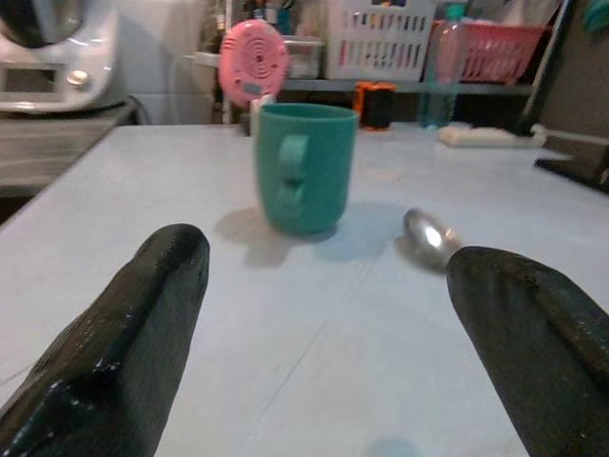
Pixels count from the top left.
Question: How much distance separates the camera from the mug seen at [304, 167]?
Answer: Somewhere near 26.3 cm.

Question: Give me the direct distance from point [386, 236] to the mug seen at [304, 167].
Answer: Close to 10.1 cm.

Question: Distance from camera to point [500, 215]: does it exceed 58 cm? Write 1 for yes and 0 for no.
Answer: 0

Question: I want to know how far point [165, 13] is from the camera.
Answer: Roughly 97.5 cm.

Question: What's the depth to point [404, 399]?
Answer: The camera is 17.1 cm from point [404, 399].

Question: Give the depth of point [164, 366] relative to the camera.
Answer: Roughly 7.3 cm.

